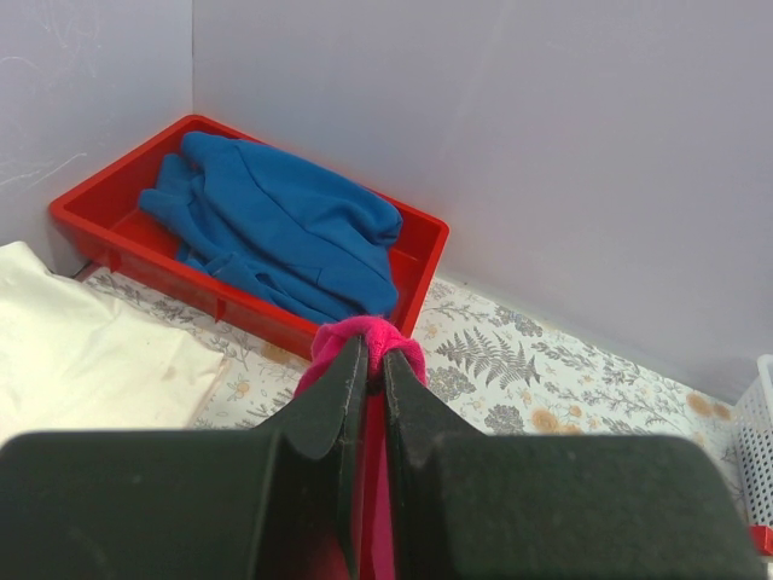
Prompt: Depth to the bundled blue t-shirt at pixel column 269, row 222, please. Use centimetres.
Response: 60.0 cm from the camera.

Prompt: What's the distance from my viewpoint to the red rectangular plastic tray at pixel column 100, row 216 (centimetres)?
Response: It's about 58.8 cm away.

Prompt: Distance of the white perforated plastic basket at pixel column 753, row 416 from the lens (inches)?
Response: Depth: 25.6 in.

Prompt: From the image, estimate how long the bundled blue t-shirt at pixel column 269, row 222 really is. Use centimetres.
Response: 34.9 cm or so.

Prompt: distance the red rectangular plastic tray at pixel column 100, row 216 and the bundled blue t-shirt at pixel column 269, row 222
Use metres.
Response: approx 0.211 m

